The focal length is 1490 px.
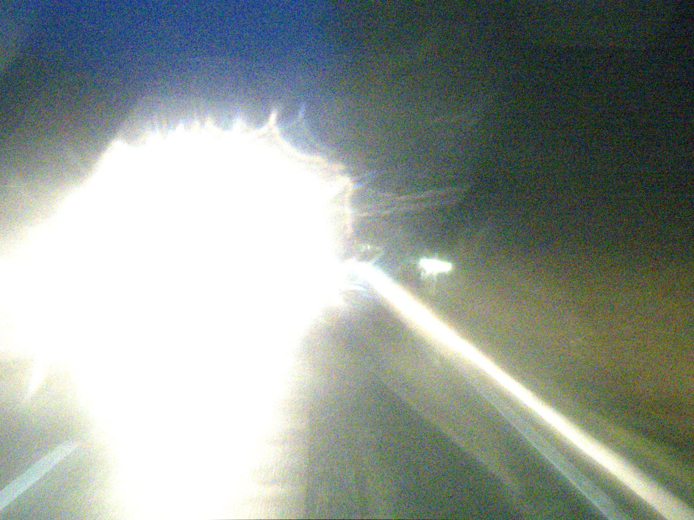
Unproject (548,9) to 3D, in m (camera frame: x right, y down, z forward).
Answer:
(5.36, -6.61, 39.55)

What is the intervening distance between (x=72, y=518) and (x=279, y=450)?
2999 millimetres

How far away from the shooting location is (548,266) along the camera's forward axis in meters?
33.1

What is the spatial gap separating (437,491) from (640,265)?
608 inches

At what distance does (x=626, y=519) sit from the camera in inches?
336

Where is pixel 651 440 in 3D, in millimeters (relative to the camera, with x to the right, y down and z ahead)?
(2254, 1333, 11045)

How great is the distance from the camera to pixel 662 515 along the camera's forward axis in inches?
334

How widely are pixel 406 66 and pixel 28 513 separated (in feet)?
159

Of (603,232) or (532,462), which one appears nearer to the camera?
(532,462)

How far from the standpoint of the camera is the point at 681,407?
1360 cm

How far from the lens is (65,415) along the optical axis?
42.9ft

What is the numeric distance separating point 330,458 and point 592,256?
20.1m

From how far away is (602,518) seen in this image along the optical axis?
340 inches

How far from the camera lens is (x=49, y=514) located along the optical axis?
8426 millimetres

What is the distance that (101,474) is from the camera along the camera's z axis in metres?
9.84

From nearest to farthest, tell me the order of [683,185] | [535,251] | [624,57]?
[683,185] < [624,57] < [535,251]

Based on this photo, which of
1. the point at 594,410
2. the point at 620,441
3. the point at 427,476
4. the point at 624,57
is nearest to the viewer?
the point at 427,476

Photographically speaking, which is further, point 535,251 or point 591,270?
point 535,251

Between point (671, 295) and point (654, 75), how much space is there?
9536mm

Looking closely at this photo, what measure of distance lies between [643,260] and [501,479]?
15176 mm

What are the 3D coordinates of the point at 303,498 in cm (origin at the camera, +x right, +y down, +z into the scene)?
(-27, 147, 918)

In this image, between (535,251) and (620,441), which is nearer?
(620,441)

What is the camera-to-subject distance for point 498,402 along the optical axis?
48.0ft
